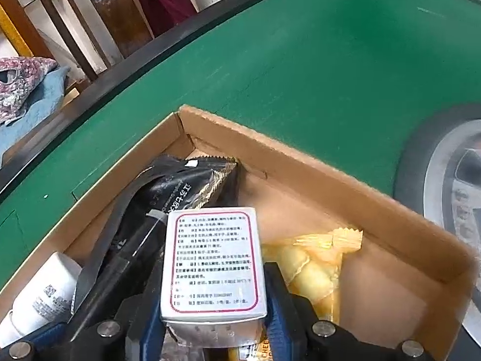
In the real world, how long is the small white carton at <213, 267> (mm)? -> 52 millimetres
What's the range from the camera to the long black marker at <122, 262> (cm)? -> 13.2 centimetres
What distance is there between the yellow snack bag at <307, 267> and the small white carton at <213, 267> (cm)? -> 4.6 centimetres
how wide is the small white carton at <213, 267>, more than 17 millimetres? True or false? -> True
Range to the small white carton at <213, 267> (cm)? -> 9.8 centimetres
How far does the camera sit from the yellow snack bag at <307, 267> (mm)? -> 121 millimetres
